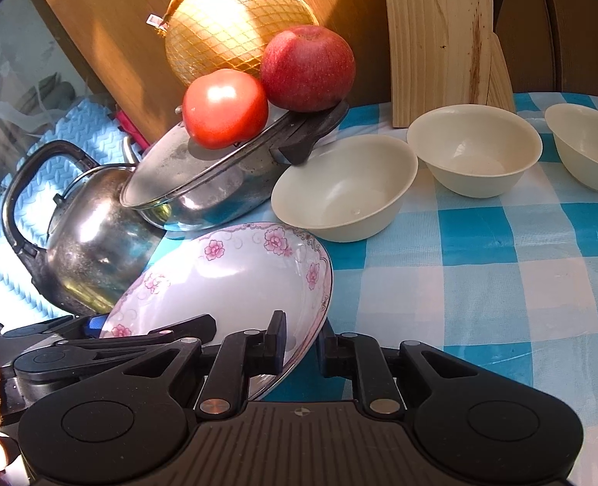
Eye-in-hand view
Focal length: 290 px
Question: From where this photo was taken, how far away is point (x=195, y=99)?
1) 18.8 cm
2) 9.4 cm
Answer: 1) 18.8 cm

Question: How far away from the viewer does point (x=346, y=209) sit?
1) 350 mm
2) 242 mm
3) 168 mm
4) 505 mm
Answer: 2) 242 mm

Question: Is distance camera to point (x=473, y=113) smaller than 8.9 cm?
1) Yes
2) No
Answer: 2) No

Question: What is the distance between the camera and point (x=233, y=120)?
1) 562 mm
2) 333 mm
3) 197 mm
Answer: 3) 197 mm

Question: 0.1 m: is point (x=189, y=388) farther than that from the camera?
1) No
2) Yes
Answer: 1) No

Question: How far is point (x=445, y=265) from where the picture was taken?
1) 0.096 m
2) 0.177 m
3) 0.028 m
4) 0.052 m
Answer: 2) 0.177 m

